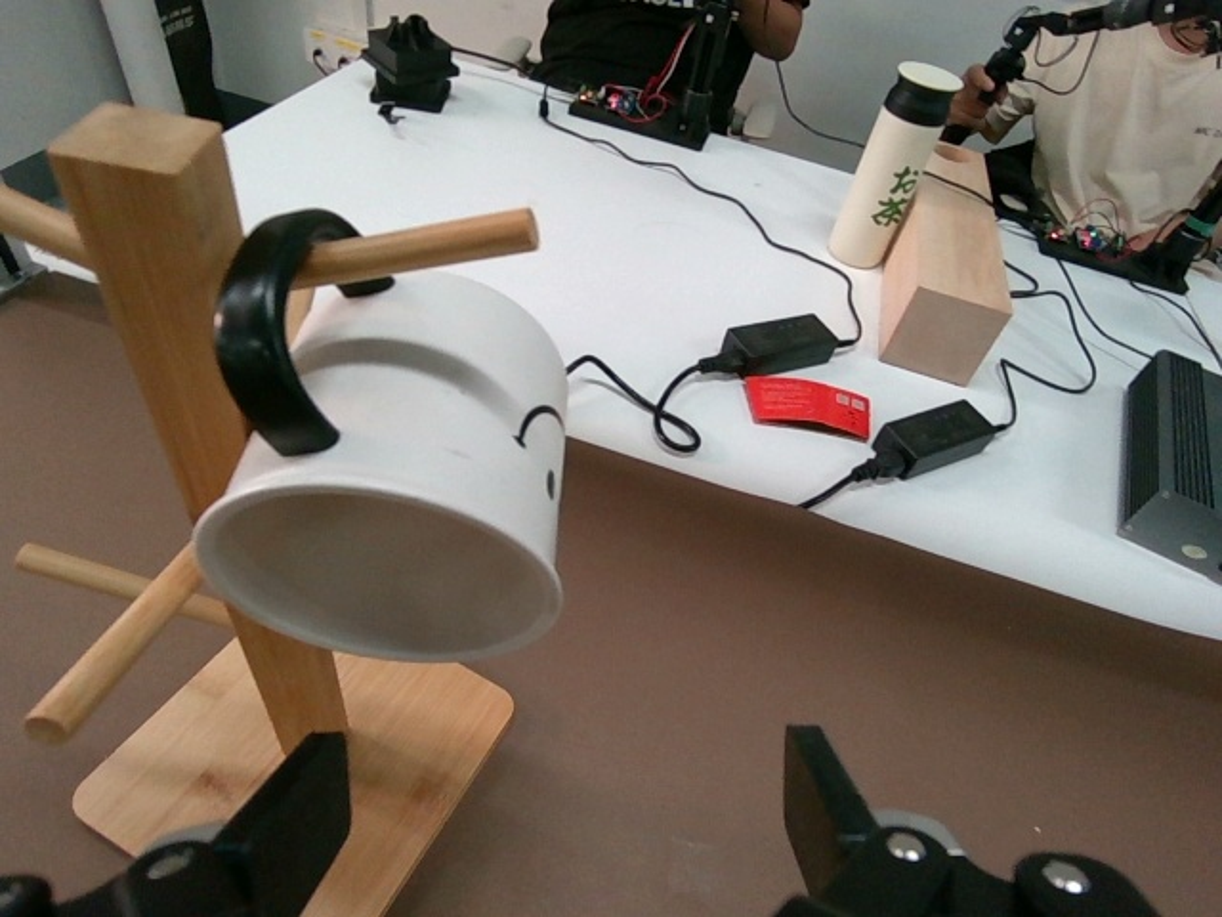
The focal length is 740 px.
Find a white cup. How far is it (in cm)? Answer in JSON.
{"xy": [396, 543], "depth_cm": 21.5}
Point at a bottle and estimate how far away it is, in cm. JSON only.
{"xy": [913, 109], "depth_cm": 76.1}
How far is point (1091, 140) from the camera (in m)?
1.382
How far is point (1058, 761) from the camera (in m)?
0.471
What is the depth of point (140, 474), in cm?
49.8
